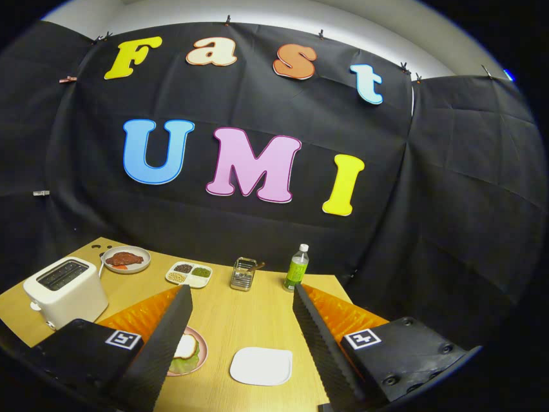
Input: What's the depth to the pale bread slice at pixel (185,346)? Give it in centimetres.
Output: 33.4 cm.
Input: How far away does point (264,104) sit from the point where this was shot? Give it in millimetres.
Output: 741 mm.
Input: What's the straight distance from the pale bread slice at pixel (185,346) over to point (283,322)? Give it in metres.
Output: 0.302 m.
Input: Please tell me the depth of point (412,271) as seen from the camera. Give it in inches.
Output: 31.4 in.
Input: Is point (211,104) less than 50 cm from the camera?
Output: No.
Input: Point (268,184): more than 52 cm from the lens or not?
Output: Yes.
